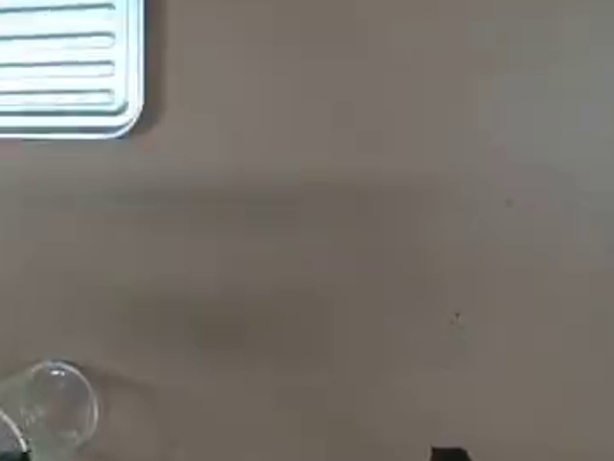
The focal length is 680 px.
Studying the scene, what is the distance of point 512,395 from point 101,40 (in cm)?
36.6

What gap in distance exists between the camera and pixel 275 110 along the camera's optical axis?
0.448 meters

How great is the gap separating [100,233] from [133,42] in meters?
0.139

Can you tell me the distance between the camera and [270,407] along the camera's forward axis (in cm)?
47.2

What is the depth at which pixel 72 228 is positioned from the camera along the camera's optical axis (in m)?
0.489

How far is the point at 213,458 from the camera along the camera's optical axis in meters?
0.486

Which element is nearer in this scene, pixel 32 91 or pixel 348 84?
pixel 348 84

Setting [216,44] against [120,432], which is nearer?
[216,44]

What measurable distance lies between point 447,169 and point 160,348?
0.779 feet

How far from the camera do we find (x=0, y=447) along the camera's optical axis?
46.9 centimetres

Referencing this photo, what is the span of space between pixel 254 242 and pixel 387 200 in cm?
9.4

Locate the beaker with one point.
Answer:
(14, 427)

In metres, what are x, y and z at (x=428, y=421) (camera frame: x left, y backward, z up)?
(-0.080, -0.450, -0.126)

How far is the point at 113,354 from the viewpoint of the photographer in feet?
1.618

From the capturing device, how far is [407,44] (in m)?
0.426

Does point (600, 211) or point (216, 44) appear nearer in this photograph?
point (600, 211)

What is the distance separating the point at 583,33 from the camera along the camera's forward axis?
1.327ft

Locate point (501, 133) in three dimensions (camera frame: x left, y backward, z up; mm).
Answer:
(-120, -421, 60)
